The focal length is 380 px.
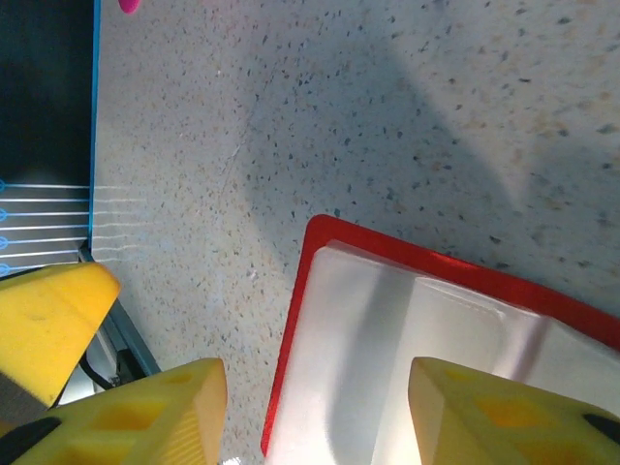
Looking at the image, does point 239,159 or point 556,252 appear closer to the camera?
point 556,252

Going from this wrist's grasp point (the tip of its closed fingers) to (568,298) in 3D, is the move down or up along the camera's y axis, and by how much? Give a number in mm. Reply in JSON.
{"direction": "up", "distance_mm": 19}

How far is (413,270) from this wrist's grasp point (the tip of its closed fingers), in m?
0.047

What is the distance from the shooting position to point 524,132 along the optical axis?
0.102 m

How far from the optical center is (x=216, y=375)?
0.086 m

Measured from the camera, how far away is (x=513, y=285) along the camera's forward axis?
4.04 inches

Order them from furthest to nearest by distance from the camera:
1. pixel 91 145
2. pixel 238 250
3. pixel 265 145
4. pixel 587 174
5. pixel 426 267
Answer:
pixel 91 145
pixel 238 250
pixel 265 145
pixel 426 267
pixel 587 174

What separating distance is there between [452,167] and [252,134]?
4.45 inches

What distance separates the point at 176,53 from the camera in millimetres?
257

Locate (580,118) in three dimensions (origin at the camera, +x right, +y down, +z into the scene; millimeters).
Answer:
(66, -29, 92)

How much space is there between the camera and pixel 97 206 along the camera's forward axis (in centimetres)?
43.5

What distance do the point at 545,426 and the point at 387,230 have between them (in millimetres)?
84

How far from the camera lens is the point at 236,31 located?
201 mm

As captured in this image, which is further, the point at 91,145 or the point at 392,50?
the point at 91,145

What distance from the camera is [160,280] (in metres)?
0.303

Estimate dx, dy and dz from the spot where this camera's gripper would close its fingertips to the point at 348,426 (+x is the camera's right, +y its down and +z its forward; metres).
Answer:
(0.012, 0.035, 0.045)

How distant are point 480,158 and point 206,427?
0.101 meters

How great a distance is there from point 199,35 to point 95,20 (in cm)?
28.3

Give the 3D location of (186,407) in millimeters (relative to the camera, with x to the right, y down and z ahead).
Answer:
(-23, 31, 68)

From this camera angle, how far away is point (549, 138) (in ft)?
0.320

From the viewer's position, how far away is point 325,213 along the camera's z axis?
16.0cm

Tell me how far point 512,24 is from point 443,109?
28 mm

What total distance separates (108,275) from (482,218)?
0.461ft

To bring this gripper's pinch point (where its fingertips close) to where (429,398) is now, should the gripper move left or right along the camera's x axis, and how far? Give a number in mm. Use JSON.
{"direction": "right", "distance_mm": 23}

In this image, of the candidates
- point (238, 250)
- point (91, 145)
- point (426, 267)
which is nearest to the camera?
point (426, 267)

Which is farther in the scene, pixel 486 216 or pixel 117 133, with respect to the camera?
pixel 117 133

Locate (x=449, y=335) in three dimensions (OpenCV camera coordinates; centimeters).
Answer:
(4.1, 3.0, 11.3)
